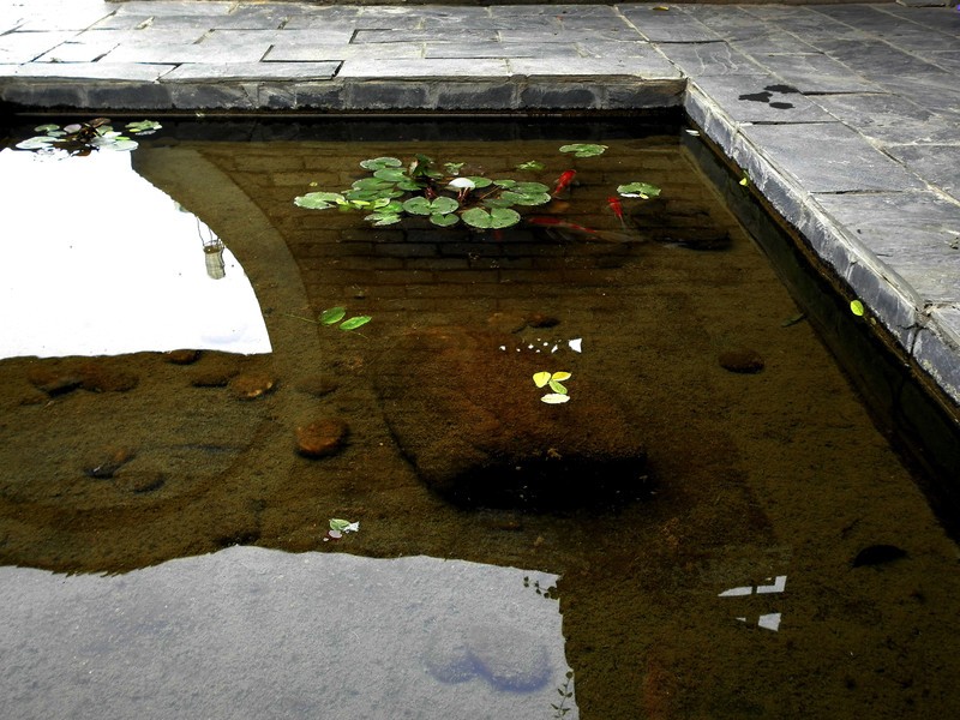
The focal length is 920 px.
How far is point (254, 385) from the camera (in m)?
2.49
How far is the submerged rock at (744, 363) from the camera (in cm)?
261.7
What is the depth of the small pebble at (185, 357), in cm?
261.5
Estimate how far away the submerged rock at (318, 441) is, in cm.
229.5
